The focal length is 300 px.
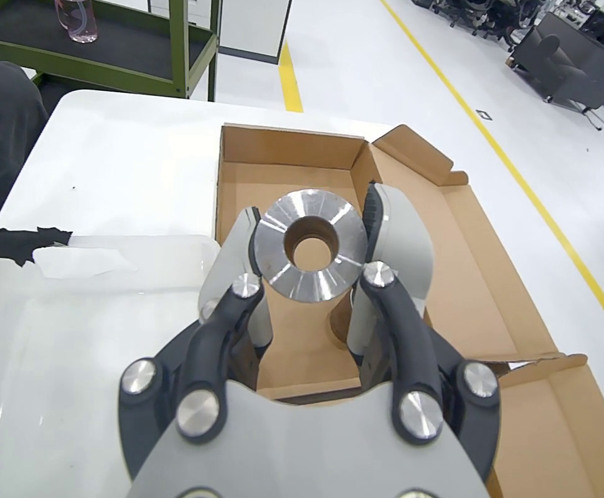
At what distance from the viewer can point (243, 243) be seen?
11.1 cm

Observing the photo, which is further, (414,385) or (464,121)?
(464,121)

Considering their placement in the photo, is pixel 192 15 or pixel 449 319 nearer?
pixel 449 319

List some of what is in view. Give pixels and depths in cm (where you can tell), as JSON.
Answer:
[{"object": "clear plastic bin", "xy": [27, 327]}, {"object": "shiny metal disc", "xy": [283, 266], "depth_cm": 10.9}]

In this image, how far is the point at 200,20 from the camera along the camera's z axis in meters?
1.493

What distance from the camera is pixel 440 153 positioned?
18.82 inches

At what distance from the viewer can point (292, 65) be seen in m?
1.754

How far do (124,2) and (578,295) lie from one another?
3.121m

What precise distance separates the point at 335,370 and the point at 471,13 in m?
4.654

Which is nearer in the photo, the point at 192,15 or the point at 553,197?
the point at 192,15

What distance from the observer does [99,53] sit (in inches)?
30.61

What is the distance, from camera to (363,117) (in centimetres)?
163.3

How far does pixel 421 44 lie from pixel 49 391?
3.380m

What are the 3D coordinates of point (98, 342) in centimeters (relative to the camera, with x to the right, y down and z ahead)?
(-19.6, 8.9, 30.4)

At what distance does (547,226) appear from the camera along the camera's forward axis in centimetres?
153.6

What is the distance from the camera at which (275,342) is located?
0.334m

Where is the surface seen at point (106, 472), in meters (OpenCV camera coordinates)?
(-0.160, 0.183, 0.261)

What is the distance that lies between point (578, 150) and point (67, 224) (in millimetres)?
3364
